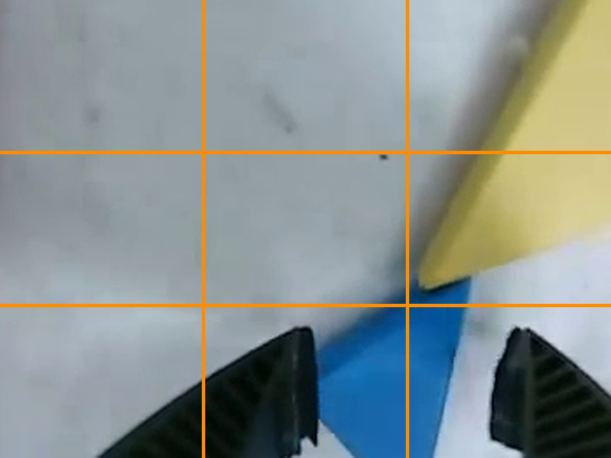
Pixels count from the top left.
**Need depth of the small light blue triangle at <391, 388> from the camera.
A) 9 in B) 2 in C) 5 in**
C)

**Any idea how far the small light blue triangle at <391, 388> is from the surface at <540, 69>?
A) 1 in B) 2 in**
B)

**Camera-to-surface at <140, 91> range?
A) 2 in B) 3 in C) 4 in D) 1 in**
C)

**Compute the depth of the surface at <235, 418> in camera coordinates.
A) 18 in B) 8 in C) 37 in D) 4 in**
D)

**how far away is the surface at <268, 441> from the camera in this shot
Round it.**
4 in

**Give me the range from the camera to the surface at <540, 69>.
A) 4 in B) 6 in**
A)

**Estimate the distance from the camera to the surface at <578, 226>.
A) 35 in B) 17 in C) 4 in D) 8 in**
C)

